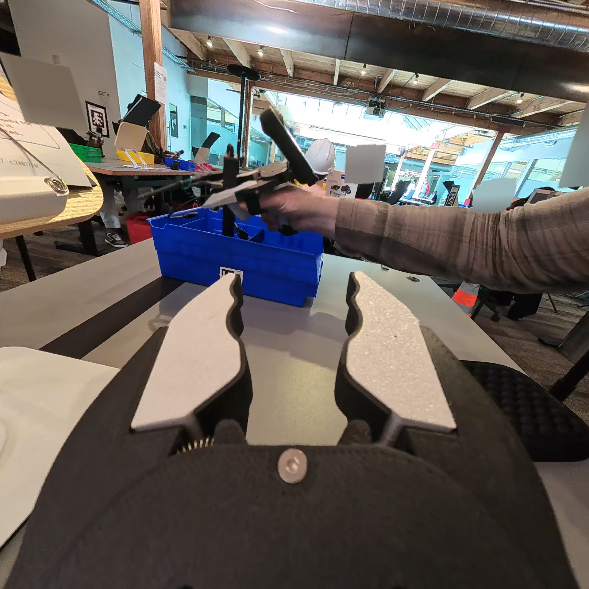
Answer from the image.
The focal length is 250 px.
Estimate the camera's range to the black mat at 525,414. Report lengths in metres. ~0.272 m
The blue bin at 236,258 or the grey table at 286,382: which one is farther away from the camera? The blue bin
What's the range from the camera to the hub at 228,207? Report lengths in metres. ~0.442 m
